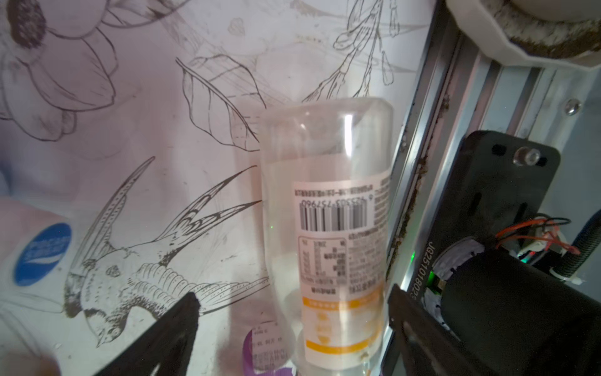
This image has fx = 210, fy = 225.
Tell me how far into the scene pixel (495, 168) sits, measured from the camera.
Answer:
about 13.7 cm
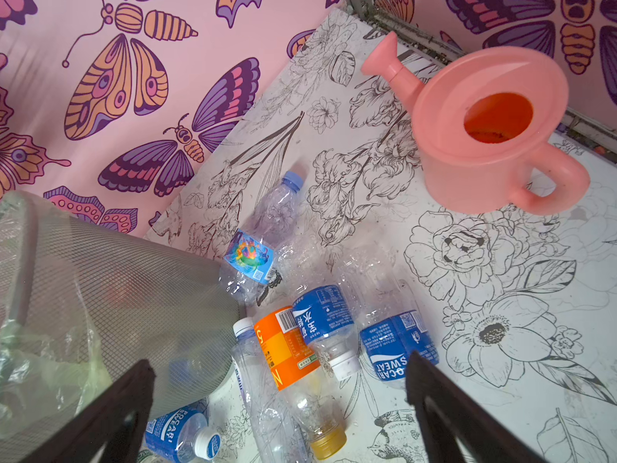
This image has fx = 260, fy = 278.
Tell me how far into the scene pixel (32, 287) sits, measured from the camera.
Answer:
about 17.1 cm
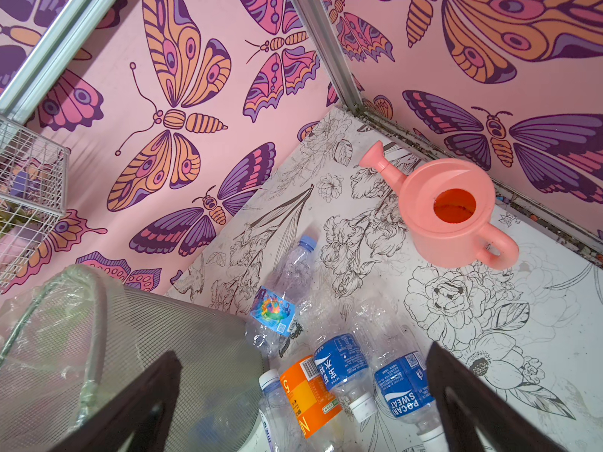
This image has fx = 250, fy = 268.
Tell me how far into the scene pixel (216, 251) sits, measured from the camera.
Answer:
about 63.0 cm
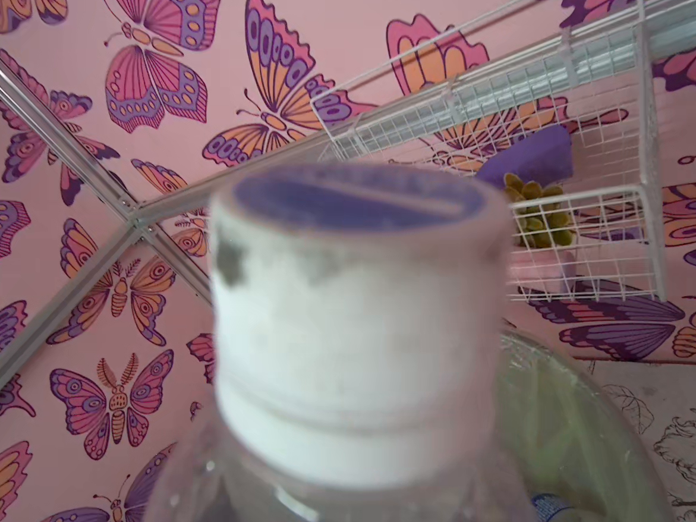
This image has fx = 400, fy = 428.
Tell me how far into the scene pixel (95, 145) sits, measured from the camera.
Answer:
about 67.0 cm
